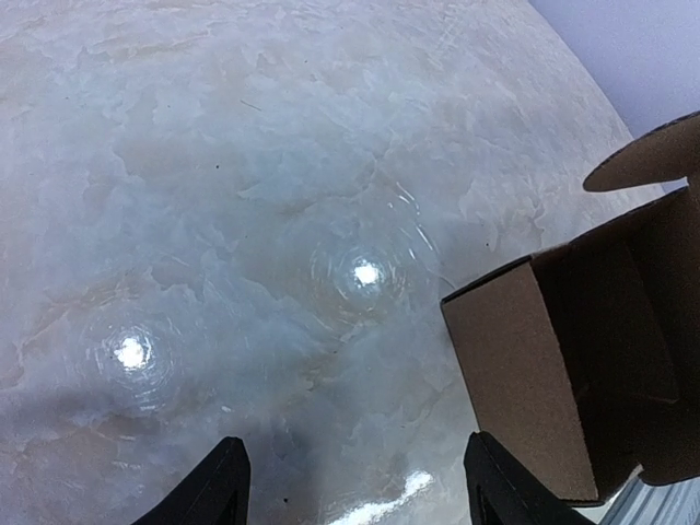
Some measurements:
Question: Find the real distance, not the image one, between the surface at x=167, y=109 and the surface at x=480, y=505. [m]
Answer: 0.207m

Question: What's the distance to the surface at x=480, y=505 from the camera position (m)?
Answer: 0.080m

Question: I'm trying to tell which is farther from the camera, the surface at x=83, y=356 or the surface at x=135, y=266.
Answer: The surface at x=135, y=266

